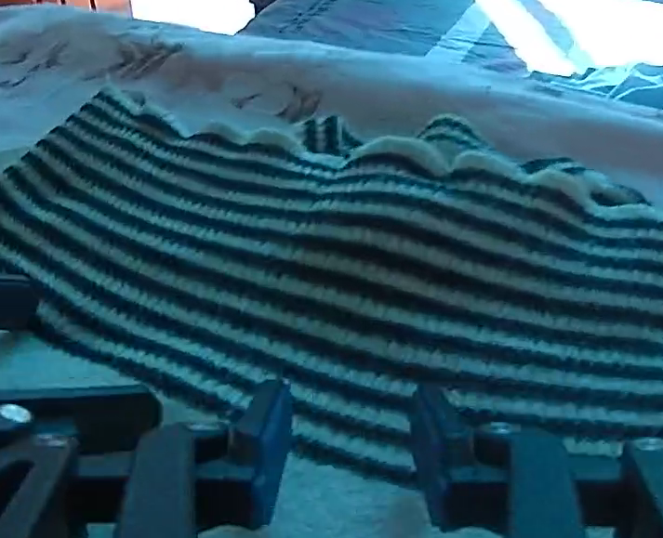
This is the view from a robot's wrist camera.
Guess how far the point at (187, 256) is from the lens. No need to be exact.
243 millimetres
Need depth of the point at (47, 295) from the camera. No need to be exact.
235 millimetres
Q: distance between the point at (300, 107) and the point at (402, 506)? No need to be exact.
225 millimetres
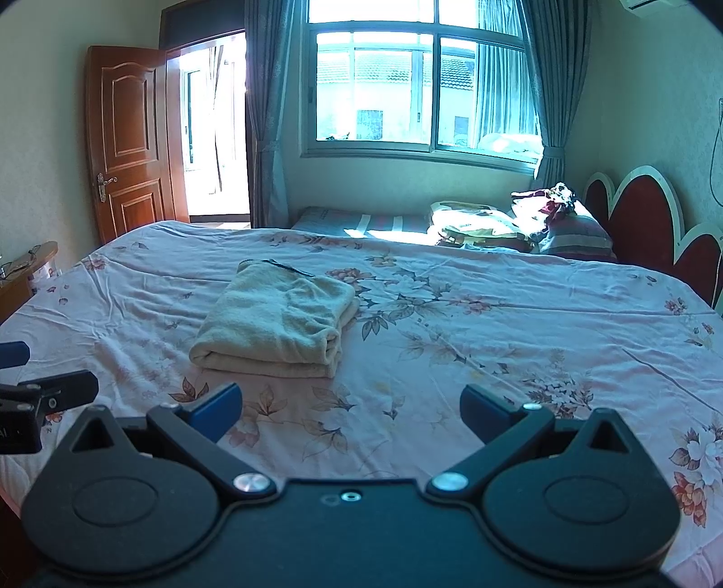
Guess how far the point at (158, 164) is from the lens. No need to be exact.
2164 millimetres
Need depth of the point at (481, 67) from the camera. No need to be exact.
1788 millimetres
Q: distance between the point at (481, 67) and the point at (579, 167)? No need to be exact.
976 millimetres
